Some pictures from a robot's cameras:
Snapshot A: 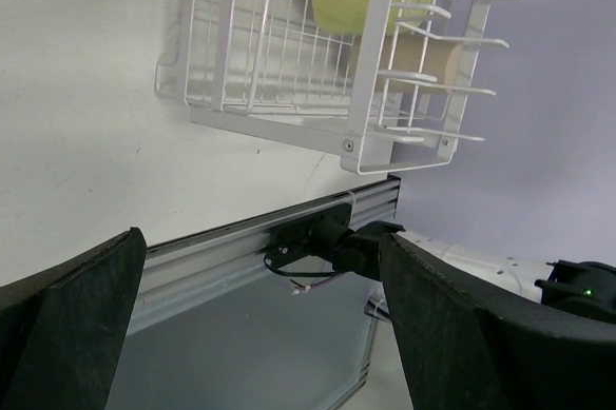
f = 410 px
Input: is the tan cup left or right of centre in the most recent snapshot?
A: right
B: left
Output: A
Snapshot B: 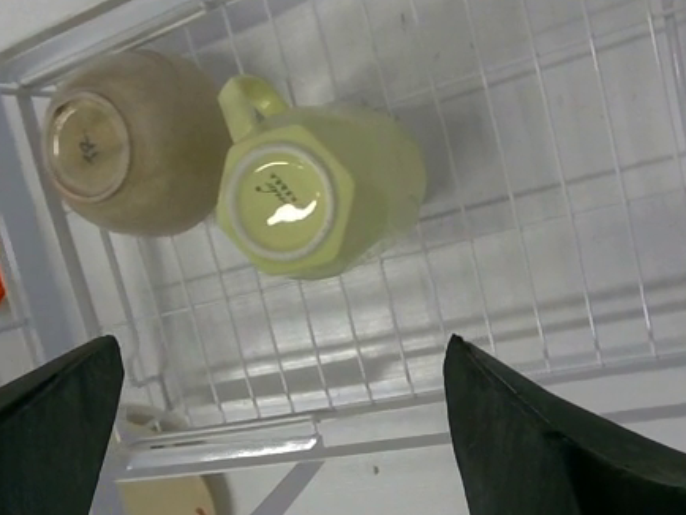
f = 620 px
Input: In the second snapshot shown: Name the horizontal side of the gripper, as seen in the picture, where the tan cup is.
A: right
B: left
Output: B
